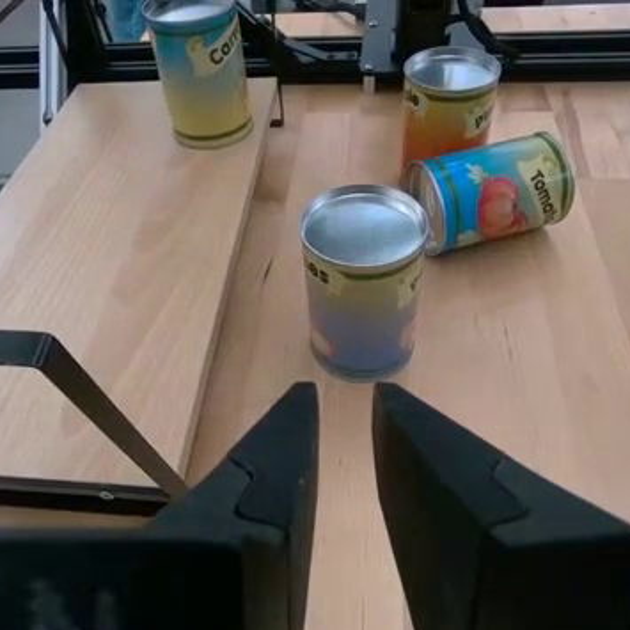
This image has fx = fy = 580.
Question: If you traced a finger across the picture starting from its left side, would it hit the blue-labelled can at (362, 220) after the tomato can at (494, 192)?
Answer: no

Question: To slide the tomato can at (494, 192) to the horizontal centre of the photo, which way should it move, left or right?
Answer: left

